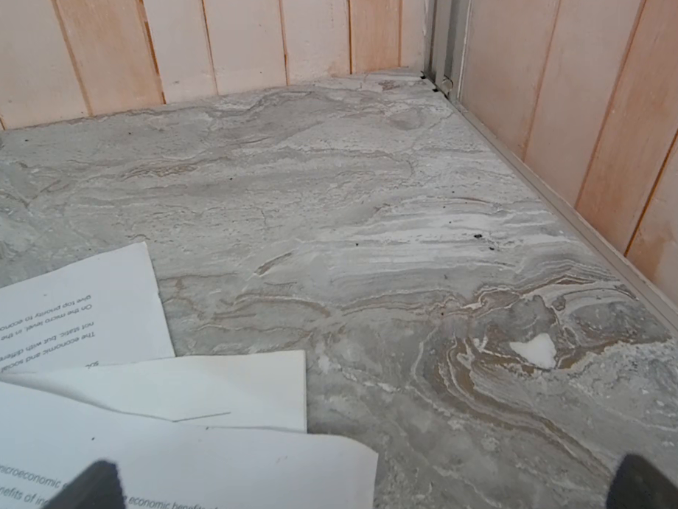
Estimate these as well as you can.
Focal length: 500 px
less depth (the spot at (455, 208) vs the spot at (548, 34)) = the spot at (455, 208)
straight-line distance the spot at (548, 34) to the spot at (96, 158) = 359 mm
shallower of the spot at (96, 158) and the spot at (646, 153) = the spot at (646, 153)
the spot at (23, 498) depth = 204 mm
closer one (the spot at (276, 184), the spot at (225, 400)) = the spot at (225, 400)
distance the spot at (455, 208) to the spot at (225, 400) = 178 mm
